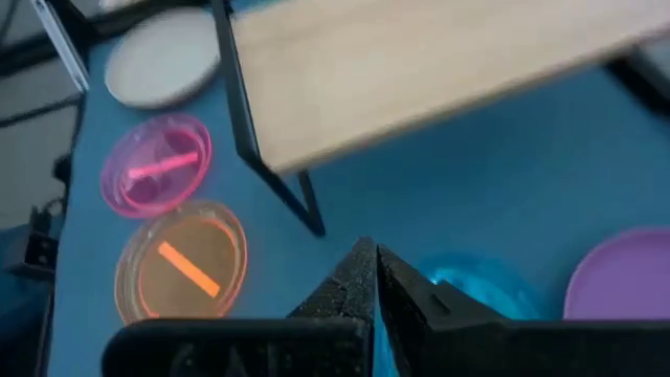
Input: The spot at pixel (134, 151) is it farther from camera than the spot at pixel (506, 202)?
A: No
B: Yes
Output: B: Yes
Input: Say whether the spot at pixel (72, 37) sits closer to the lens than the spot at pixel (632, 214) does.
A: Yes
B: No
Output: B: No
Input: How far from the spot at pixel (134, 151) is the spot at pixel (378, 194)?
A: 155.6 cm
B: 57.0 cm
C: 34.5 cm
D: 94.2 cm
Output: C: 34.5 cm
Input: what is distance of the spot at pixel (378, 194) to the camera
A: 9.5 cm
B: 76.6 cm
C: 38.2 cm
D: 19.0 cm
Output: C: 38.2 cm
